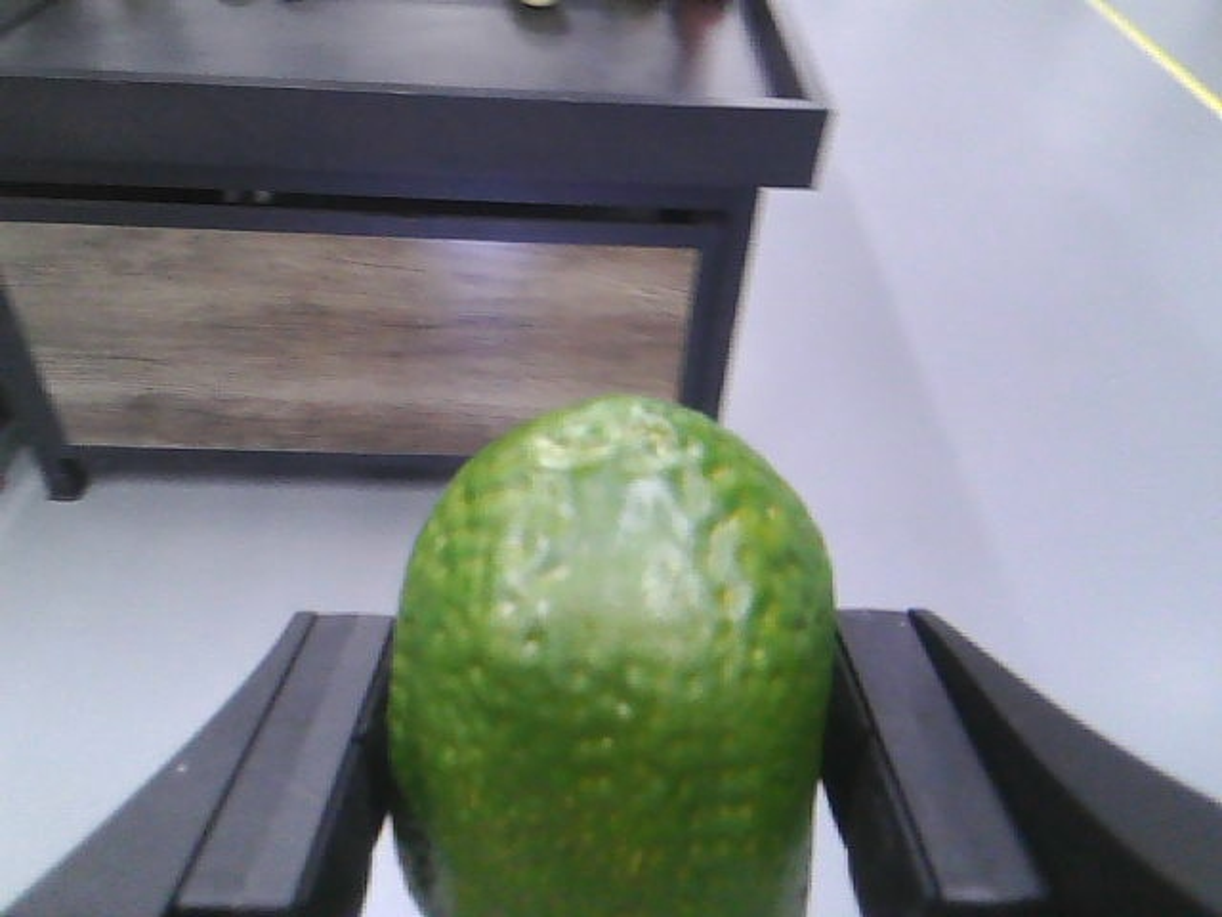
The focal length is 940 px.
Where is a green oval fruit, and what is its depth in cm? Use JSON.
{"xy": [613, 669], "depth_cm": 9.5}
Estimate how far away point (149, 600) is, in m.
1.429
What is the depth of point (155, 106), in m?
1.041
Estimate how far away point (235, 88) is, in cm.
102.7
